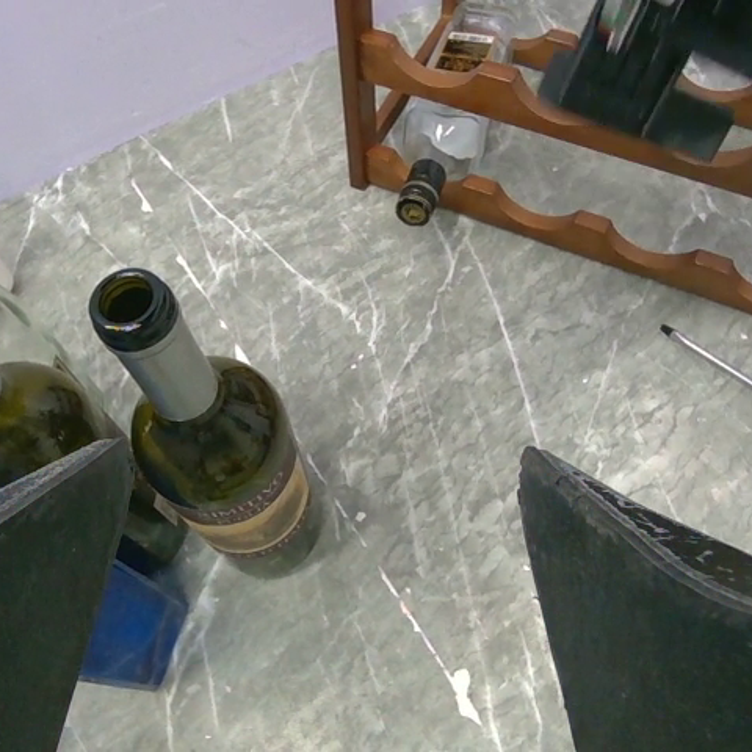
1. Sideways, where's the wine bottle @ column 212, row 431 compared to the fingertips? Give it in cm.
Approximately 5.5cm left.
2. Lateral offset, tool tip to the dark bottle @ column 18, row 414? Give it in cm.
Looks like 14.2cm left.
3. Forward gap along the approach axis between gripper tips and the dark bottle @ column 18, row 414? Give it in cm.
Approximately 9.4cm.
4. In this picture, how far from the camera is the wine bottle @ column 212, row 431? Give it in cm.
I'd estimate 29.5cm.
